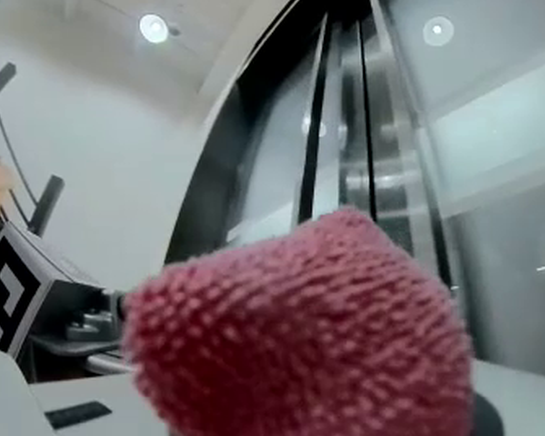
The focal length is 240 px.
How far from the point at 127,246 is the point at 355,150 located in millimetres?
3957

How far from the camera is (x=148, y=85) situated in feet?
15.292

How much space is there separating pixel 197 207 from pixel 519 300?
1227 mm

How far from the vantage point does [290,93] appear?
114.8 cm

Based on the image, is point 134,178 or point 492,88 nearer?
point 492,88

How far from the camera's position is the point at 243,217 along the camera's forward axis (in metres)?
1.040

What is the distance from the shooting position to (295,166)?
0.773 meters

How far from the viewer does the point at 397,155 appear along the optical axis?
15.40 inches

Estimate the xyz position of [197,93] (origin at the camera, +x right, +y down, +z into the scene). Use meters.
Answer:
(-1.741, -2.676, 5.202)

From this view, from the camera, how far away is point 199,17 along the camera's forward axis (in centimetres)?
395.5

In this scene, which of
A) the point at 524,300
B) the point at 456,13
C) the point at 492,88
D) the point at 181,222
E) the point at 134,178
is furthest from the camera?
the point at 134,178

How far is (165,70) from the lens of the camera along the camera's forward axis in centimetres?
490.7

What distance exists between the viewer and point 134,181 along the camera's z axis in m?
3.996

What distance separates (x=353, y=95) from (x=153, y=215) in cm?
398.9

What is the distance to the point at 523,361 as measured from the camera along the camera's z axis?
0.153 m

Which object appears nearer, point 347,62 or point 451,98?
point 451,98

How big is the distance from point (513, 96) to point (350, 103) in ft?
1.353

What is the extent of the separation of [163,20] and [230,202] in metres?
4.329

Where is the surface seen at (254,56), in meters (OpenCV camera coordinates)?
(-0.159, -1.011, 1.421)

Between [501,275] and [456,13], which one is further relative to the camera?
[456,13]

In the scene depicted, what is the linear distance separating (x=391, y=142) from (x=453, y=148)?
4.94 inches

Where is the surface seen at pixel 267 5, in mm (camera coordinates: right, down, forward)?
(-285, -3361, 3275)

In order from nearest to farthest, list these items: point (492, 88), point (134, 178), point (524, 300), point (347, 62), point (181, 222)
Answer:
point (524, 300) → point (492, 88) → point (347, 62) → point (181, 222) → point (134, 178)
